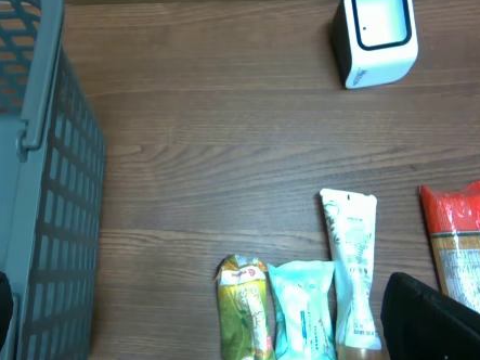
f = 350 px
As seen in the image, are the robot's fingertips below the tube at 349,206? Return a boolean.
True.
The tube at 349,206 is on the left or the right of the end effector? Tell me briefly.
Right, no doubt.
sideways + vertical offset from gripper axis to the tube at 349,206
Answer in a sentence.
The sideways and vertical offset from the gripper's axis to the tube at 349,206 is 8.0 inches to the right and 6.8 inches down.
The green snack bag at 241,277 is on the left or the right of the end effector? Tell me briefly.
Right, no doubt.
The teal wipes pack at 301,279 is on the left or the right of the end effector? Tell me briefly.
Right, no doubt.
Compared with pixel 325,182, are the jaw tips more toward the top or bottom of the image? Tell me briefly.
The jaw tips are closer to the bottom edge than pixel 325,182.
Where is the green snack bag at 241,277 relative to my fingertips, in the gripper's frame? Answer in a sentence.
The gripper should go 2.3 inches to the right, 9.0 inches down and 9.8 inches forward.
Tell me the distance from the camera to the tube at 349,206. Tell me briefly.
Approximately 17.8 inches.
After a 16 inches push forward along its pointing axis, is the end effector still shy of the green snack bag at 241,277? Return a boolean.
false
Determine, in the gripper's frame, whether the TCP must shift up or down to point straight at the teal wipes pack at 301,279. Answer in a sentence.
It's down in the gripper's frame.
